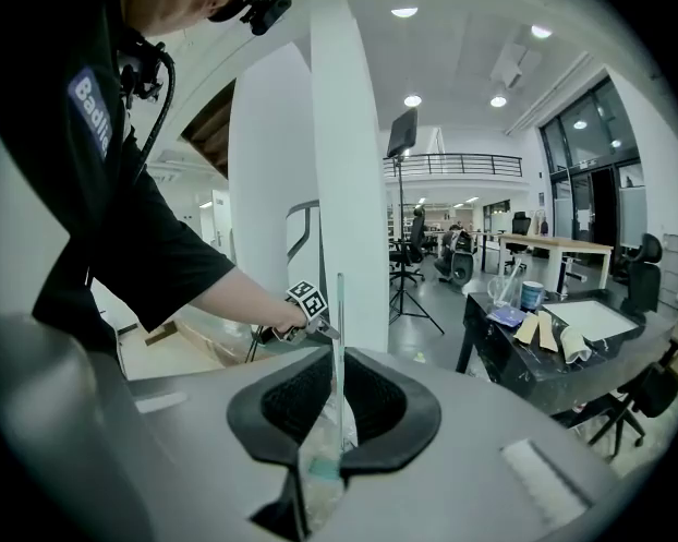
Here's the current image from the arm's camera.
Does the point at column 318, row 235 appear closer to the camera than the point at column 288, row 207 in this picture? Answer yes or no. yes
Can you see whether the point at column 329, row 298 or the point at column 412, row 336 is farther from the camera? the point at column 412, row 336
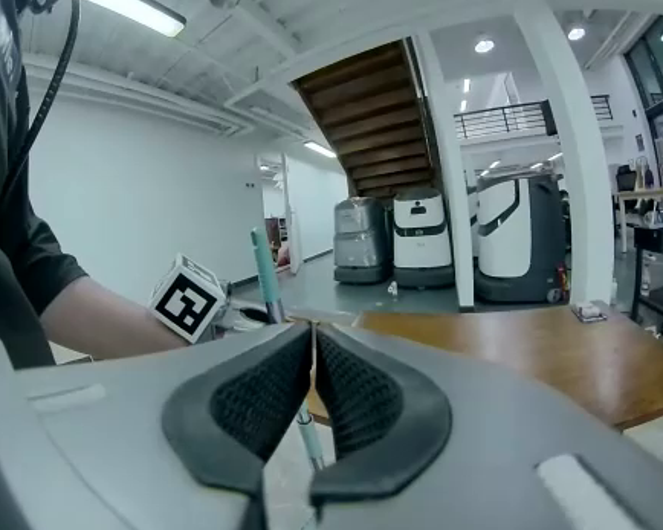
Does the point at column 480, row 52 appear closer to the camera than the point at column 326, row 287 in this picture? Answer yes or no. no
Can you see whether the point at column 246, row 155 or the point at column 338, row 20 is farther from the camera? the point at column 246, row 155
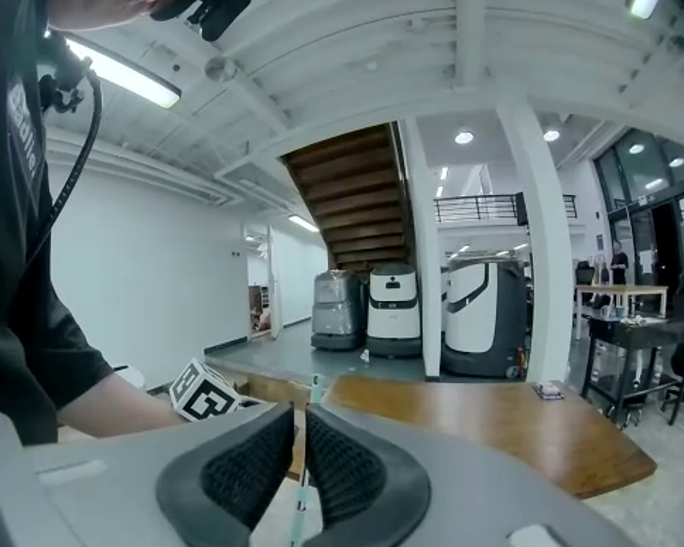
Does the point at column 409, row 233 appear closer to the camera than the point at column 457, row 355 in this picture? Answer yes or no. no
Can you see whether the point at column 358, row 198 or the point at column 474, row 139 is farther from the camera? the point at column 474, row 139
